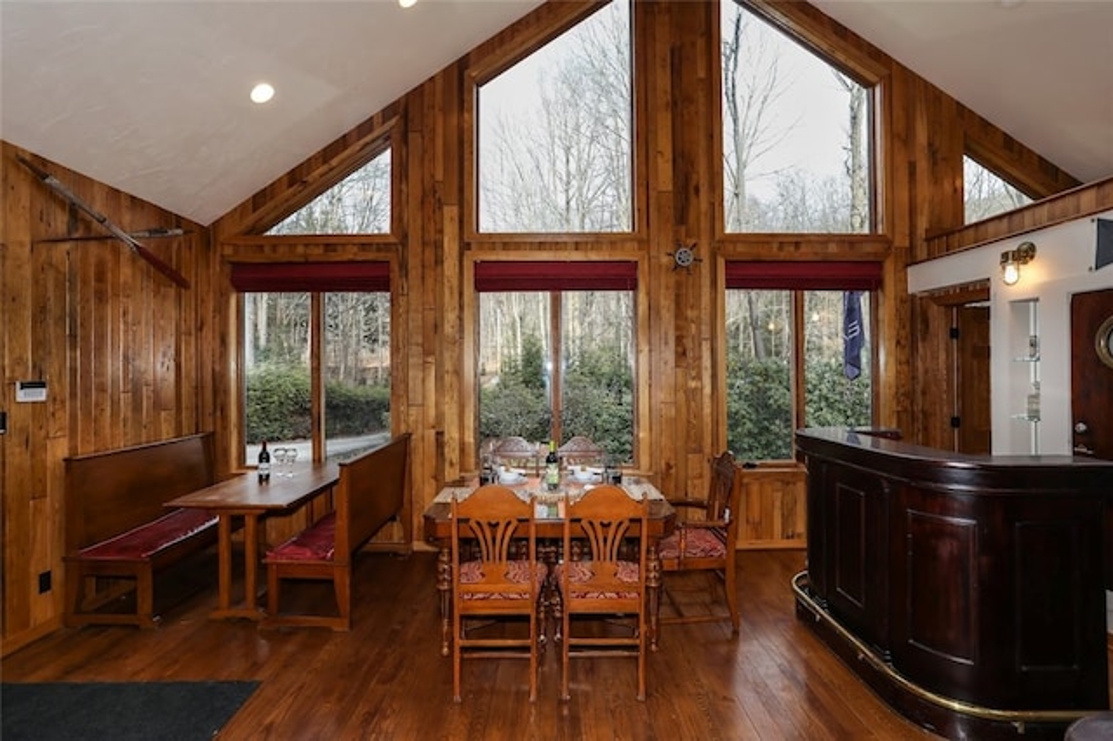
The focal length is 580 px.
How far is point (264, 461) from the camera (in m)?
4.258
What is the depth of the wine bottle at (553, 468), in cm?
357.5
